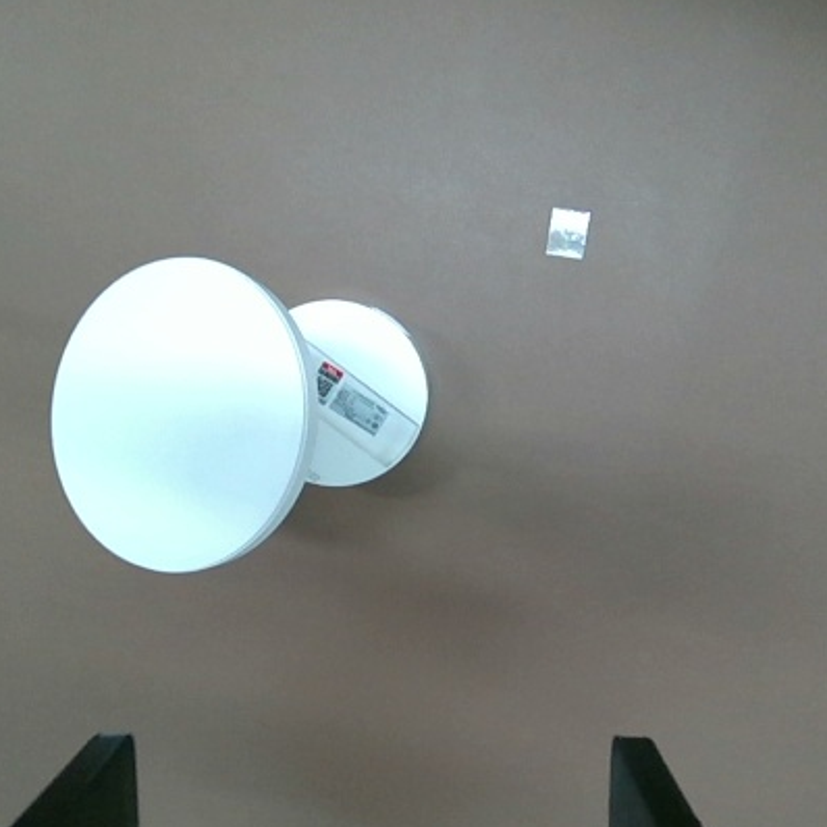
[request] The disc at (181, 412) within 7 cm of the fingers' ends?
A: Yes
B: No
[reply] B
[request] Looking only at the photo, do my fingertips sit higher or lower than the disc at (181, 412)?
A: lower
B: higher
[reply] A
